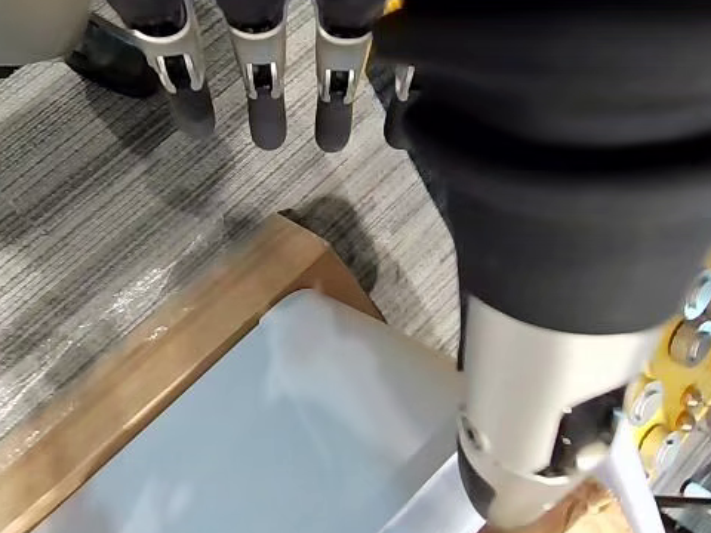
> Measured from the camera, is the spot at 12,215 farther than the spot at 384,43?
Yep
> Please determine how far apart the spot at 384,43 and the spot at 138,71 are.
22.1in
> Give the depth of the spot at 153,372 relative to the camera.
21.7in
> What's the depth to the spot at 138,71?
20.5in
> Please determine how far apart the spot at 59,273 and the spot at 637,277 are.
24.6in
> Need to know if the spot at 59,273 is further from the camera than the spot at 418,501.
Yep
